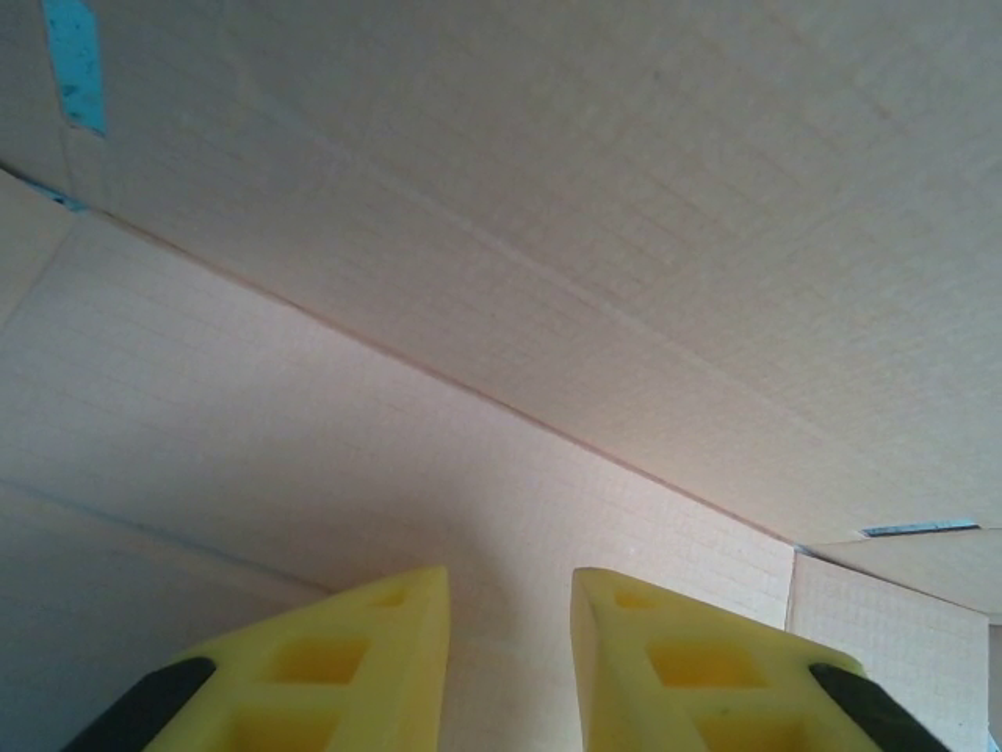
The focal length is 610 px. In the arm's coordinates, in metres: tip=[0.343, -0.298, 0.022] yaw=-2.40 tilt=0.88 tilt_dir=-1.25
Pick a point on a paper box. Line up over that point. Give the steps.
Paper box: pixel (547, 235)
Where the gripper would land: (491, 597)
Error right in the image: about -0.016 m, after correcting for the viewing angle (in raw pixels, the point is right of the landing spot)
Error up in the image: about 0.038 m
Image right, in the arm's axes = (cos(yaw), sin(yaw)) = (cos(-2.40), sin(-2.40)) = (-0.737, -0.675)
Image up, in the arm's axes = (-sin(yaw), cos(yaw)) = (0.675, -0.737)
Move = error right * image right + error up * image up = -0.016 * (-0.737, -0.675) + 0.038 * (0.675, -0.737) = (0.037, -0.017) m
New position = tip + move = (0.343, -0.298) + (0.037, -0.017) = (0.380, -0.315) m
Distance to move = sqrt(0.037^2 + (-0.017)^2) = 0.041 m
Lined up before moving (within 0.02 m)? 0.041 >= 0.02, so no
